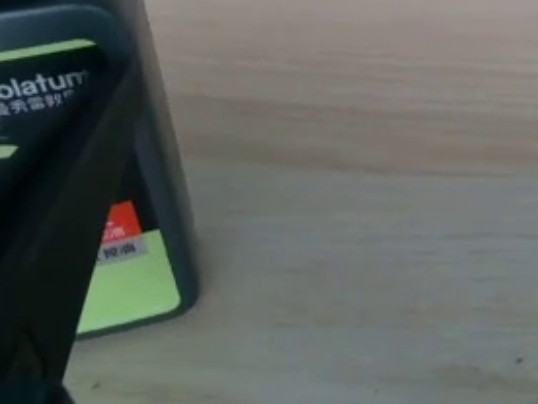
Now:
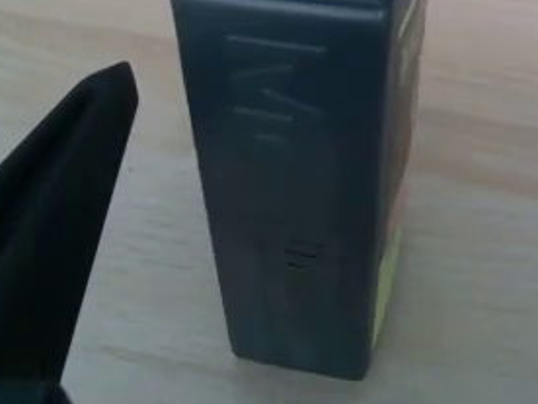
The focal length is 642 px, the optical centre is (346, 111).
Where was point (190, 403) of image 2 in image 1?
hidden
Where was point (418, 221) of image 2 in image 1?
[225, 203]
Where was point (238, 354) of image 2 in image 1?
hidden
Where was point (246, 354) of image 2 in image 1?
hidden
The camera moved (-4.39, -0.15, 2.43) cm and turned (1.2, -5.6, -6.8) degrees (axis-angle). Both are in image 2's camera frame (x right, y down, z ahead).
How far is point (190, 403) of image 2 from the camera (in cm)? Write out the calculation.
In image 1: hidden, so can't triangulate
Depth: about 14.2 cm
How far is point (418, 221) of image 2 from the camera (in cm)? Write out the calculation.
In image 1: (225, 203)
Lens distortion: small
Corrected for the turn = (225, 203) rotated by (-1.2, 5.6, 6.8) degrees = (278, 204)
Shift in x = 278 - 418 = -140 px
Pixels from centre = 278 - 346 = -68 px
Depth = (focal length * move right - pixels from centre * move ahead) / shift = (642 * (-4.39) - (-68) * 2.43) / (-140) = (-2818.38 - (-165.24)) / (-140) = -2653.14 / (-140) = 19.0 cm
